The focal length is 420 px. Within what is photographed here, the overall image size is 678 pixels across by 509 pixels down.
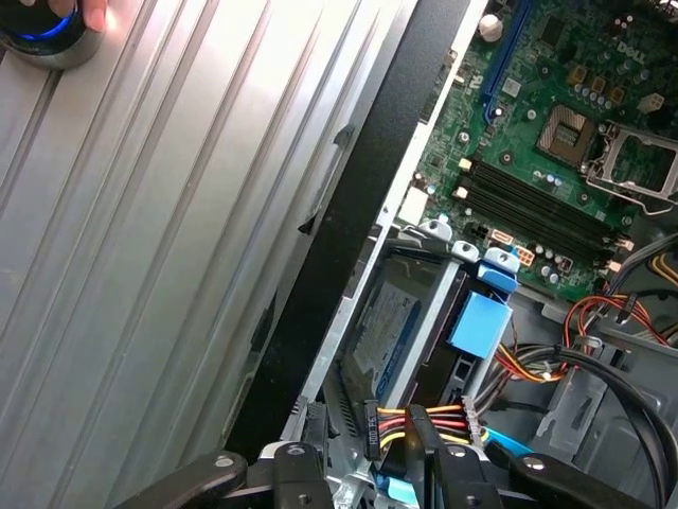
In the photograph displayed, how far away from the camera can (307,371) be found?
0.539 ft

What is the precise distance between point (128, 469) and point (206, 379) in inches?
3.78

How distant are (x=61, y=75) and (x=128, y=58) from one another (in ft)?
0.161

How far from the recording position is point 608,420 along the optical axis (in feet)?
1.136

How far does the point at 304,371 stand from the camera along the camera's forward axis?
164mm

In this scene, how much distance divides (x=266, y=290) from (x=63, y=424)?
191 millimetres

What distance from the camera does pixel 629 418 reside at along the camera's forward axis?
0.265m

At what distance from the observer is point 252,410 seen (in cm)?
16.3

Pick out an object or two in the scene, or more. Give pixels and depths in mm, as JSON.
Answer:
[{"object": "disk", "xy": [384, 332], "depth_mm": 262}]

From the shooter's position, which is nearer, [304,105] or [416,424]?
[416,424]

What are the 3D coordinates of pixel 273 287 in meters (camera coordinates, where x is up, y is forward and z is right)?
(-0.022, 0.338, -0.052)

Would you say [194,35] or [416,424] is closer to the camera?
[416,424]

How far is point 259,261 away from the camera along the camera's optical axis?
0.335 metres

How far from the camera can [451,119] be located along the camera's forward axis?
1.057ft

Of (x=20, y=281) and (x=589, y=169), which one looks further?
(x=589, y=169)

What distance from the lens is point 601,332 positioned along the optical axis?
32.5cm

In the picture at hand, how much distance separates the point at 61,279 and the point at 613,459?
44.9 cm

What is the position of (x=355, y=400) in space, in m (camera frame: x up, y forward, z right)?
(-0.086, 0.257, 0.010)
